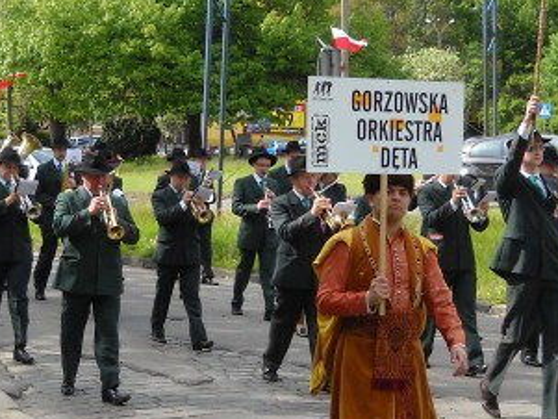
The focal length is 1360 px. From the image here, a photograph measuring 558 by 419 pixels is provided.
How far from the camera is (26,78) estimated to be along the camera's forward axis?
52.1 m

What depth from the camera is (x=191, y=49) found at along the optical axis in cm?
5252

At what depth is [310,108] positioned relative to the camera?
7.74m

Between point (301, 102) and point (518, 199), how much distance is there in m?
41.8

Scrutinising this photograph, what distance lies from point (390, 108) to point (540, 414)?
12.0ft

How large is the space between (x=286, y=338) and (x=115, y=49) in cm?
4130

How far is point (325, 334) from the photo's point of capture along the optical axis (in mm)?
6633

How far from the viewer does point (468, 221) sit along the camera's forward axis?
11.9 m

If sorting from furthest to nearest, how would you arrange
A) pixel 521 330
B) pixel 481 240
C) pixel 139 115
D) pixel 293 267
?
1. pixel 139 115
2. pixel 481 240
3. pixel 293 267
4. pixel 521 330

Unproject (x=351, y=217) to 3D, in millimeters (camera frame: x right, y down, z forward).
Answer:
(495, 57, 9354)

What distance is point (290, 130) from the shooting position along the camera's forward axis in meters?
62.7

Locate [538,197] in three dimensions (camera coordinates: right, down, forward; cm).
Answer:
(182, -9, 963)

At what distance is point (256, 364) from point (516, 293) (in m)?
3.36

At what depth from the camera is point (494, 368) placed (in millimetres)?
9713

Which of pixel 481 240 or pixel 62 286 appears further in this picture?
pixel 481 240

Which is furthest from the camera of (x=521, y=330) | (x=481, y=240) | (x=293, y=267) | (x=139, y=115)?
(x=139, y=115)

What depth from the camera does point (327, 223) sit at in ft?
35.1

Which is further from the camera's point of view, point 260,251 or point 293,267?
point 260,251

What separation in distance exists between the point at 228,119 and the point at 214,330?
4072 cm

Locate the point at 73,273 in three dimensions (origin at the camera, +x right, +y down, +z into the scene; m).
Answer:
(-1.56, 0.49, 10.28)

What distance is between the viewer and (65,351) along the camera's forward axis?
10.6 metres

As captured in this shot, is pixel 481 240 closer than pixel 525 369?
No

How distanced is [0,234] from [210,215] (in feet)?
7.30
